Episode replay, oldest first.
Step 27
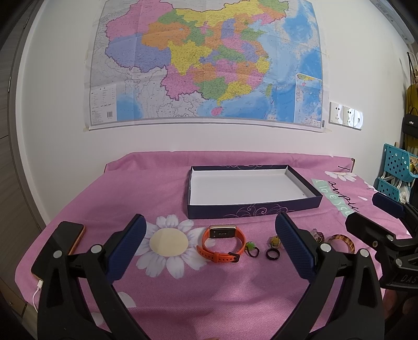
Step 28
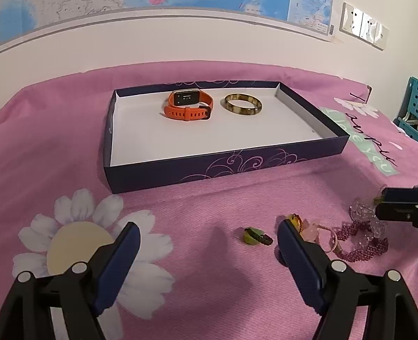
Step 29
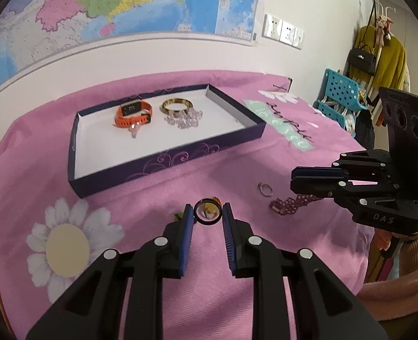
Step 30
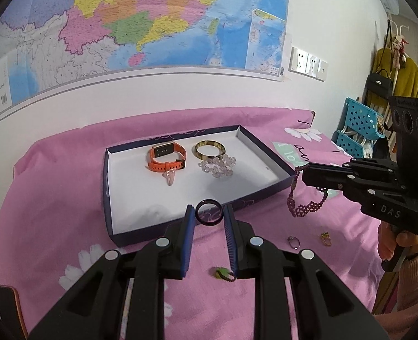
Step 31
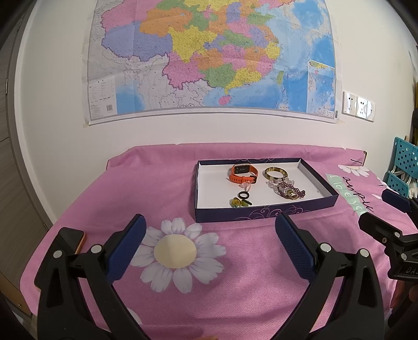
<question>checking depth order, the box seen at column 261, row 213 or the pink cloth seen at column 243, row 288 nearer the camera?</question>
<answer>pink cloth</answer>
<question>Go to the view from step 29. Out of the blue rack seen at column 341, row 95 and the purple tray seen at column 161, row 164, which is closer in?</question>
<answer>purple tray</answer>
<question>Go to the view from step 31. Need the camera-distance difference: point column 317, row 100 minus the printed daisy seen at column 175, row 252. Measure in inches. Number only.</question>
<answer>8.6</answer>
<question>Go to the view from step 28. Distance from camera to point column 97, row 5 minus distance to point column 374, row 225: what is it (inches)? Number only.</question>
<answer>3.6</answer>
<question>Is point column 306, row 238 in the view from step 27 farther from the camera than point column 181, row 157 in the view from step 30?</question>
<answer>No.</answer>
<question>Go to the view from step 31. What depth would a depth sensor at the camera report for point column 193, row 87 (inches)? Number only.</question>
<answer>17.0</answer>
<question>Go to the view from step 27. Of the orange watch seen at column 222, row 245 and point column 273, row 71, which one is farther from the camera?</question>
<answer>point column 273, row 71</answer>
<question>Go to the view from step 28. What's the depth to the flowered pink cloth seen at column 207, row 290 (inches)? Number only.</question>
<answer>5.0</answer>
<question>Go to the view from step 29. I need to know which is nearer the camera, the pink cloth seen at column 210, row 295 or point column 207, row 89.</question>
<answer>pink cloth seen at column 210, row 295</answer>
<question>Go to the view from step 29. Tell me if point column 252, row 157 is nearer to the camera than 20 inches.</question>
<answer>Yes.</answer>
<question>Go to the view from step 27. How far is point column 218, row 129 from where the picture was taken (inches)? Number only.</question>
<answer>20.5</answer>
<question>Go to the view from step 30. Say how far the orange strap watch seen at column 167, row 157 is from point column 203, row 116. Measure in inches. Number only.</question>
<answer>6.6</answer>
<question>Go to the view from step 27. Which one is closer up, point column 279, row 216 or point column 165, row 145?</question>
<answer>point column 279, row 216</answer>
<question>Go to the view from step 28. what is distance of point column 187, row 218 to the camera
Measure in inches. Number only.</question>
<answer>6.8</answer>
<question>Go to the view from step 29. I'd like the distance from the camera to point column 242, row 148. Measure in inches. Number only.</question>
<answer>10.3</answer>
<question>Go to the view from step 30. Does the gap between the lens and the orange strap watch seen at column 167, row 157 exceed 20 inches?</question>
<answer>No.</answer>
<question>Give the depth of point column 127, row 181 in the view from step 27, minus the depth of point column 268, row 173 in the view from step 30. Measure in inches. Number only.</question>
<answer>4.0</answer>
